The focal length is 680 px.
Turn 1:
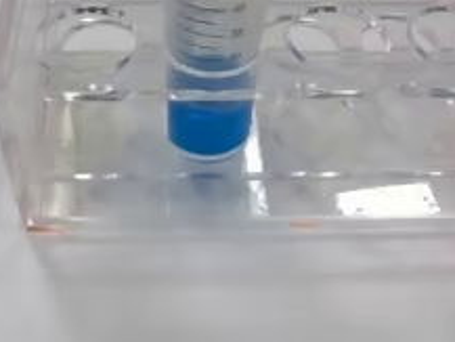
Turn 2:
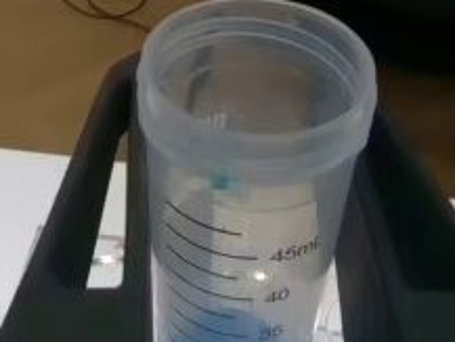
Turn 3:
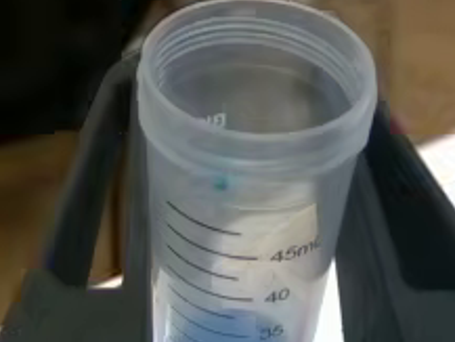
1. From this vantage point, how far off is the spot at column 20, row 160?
about 1.513 meters
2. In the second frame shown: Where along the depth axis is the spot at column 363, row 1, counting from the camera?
about 0.899 meters
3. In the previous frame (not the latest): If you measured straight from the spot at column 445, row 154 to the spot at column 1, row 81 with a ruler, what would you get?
about 0.935 meters
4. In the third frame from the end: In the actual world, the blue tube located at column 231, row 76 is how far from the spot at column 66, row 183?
about 0.083 meters
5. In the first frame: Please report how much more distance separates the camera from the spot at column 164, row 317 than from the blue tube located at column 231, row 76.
about 0.028 meters
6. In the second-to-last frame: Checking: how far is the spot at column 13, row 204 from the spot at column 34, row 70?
about 1.234 meters
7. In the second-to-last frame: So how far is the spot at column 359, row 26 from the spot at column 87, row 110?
about 0.653 meters
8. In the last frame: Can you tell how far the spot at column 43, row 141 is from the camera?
about 1.565 meters
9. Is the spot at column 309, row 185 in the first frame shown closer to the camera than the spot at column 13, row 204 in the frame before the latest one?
yep
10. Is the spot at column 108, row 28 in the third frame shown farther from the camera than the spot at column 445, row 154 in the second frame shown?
nope
